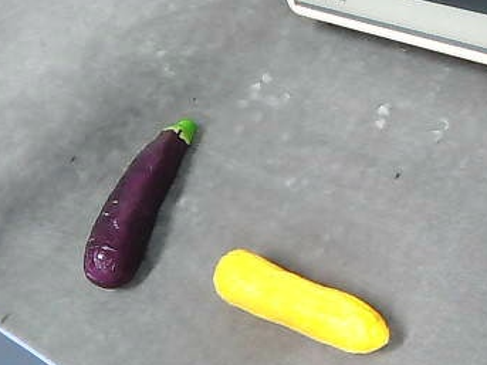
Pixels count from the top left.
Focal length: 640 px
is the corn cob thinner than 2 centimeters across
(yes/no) no
